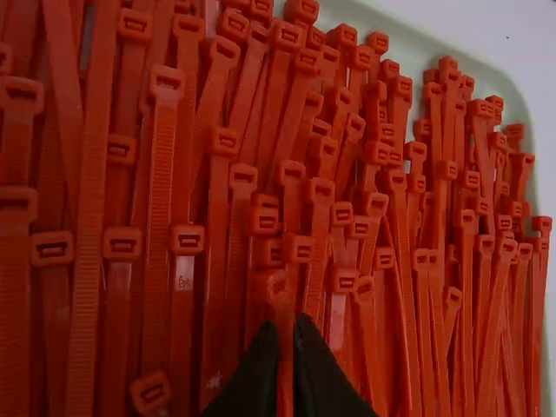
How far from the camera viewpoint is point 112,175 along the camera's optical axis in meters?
0.091

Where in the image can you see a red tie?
(285, 365)

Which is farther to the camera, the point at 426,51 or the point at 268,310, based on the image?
the point at 426,51

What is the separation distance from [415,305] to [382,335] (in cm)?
1.9

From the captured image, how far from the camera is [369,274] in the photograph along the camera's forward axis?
12.6cm

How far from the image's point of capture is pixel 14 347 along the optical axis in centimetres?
7.5

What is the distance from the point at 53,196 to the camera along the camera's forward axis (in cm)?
8.4

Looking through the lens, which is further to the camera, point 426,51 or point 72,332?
point 426,51

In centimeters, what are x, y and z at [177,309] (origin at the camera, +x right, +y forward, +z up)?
(-3.0, 9.3, -2.7)

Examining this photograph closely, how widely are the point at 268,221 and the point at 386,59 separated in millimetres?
108

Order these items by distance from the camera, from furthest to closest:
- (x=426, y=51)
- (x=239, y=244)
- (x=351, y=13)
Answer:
(x=426, y=51) > (x=351, y=13) > (x=239, y=244)

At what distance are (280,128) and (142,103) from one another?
0.146ft

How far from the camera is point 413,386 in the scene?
0.428 ft

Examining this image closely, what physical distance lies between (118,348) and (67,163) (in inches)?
1.93

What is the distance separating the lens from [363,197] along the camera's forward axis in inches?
4.93

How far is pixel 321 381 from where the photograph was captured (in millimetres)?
61

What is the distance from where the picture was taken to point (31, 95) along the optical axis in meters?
0.084

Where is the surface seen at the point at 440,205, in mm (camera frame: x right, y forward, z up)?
(69, 150, 3)
